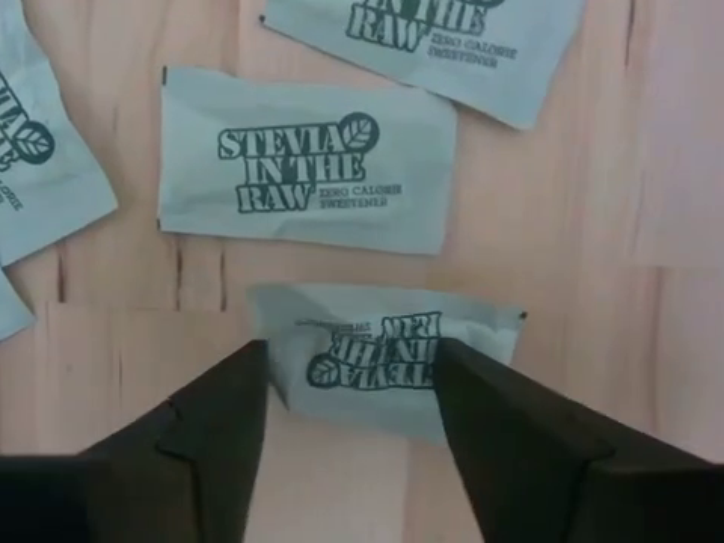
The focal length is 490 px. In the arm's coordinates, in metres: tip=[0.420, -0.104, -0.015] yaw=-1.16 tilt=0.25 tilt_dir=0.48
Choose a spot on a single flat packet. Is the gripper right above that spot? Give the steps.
Single flat packet: pixel (291, 323)
Spot straight below the gripper: (352, 356)
Error right in the image ~ -0.014 m
Error up in the image ~ 0.008 m
Image right, in the arm's axes = (cos(yaw), sin(yaw)) = (cos(-1.16), sin(-1.16)) = (0.399, -0.917)
Image up, in the arm's axes = (-sin(yaw), cos(yaw)) = (0.917, 0.399)
Move = error right * image right + error up * image up = -0.014 * (0.399, -0.917) + 0.008 * (0.917, 0.399) = (0.002, 0.016) m
Goal = tip + move = (0.420, -0.104) + (0.002, 0.016) = (0.422, -0.088) m
Length of the move = sqrt(0.002**2 + 0.016**2) = 0.016 m
Lined up (within 0.02 m)? 0.016 < 0.02, so yes
